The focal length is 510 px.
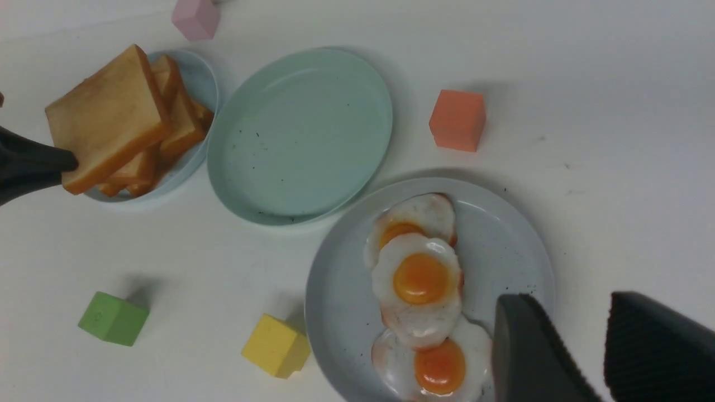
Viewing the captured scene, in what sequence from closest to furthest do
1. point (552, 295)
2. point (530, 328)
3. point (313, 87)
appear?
1. point (530, 328)
2. point (552, 295)
3. point (313, 87)

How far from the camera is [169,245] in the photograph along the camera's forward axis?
1.621 feet

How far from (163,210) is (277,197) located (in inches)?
5.15

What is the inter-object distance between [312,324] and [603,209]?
0.772 ft

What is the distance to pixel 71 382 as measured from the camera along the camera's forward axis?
0.472 meters

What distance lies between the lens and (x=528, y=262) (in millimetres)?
371

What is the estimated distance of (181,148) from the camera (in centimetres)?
51.2

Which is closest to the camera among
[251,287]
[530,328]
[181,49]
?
[530,328]

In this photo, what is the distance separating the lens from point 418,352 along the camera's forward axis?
36.4 centimetres

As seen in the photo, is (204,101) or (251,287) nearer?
(251,287)

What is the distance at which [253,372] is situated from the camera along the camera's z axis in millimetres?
416

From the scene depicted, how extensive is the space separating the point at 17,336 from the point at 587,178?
0.560 metres

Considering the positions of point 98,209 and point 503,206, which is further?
point 98,209

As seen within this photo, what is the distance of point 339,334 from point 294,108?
231 millimetres

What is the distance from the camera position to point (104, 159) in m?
0.469

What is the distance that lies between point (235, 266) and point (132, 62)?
22.8 cm

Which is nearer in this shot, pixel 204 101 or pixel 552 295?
pixel 552 295

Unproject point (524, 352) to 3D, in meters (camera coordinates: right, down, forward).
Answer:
(0.026, 0.023, 0.084)

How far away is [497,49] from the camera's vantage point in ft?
1.494

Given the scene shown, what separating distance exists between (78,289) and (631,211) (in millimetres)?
507

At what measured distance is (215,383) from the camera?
423mm

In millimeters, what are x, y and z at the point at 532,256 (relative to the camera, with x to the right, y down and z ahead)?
(120, 34, 371)

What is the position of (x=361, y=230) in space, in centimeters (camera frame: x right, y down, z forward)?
(-0.6, 1.7, 42.4)
